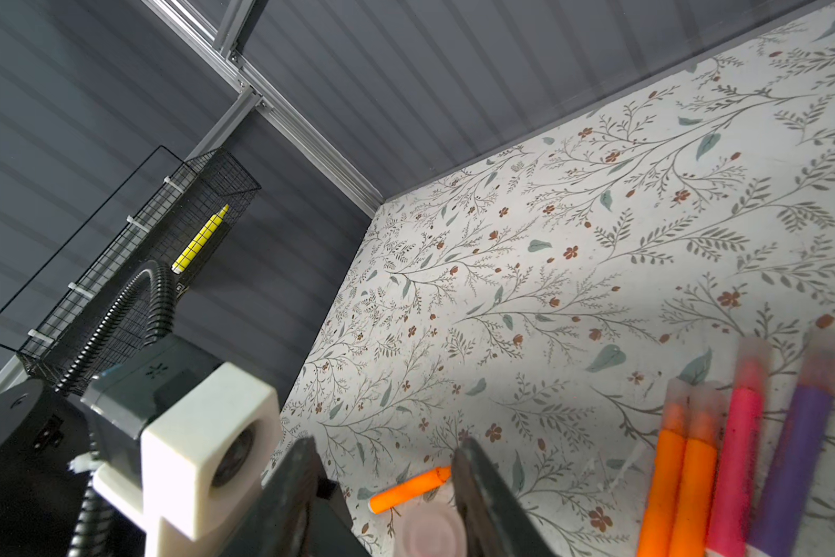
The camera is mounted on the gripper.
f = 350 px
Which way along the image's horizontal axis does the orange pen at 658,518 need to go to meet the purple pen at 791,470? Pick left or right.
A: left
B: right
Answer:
B
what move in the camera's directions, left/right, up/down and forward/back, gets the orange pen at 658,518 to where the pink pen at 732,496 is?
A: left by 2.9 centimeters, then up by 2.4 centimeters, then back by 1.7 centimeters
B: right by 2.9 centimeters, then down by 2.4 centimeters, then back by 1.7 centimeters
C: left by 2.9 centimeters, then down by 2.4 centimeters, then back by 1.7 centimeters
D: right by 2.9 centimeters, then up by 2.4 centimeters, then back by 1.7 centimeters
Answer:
D
